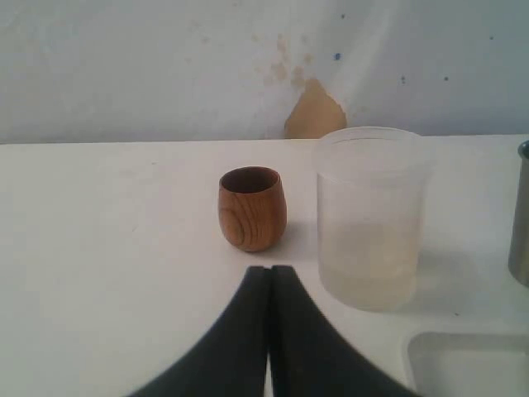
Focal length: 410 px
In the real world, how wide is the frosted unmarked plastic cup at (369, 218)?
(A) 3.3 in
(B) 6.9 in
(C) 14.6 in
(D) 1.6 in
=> A
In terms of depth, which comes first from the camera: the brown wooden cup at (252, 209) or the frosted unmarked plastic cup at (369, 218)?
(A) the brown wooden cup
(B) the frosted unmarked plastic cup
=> B
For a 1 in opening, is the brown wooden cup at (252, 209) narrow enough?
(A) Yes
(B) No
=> B
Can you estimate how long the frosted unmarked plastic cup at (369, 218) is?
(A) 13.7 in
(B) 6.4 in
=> B
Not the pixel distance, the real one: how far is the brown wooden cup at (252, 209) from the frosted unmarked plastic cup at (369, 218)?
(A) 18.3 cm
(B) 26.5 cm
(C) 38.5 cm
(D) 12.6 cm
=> D
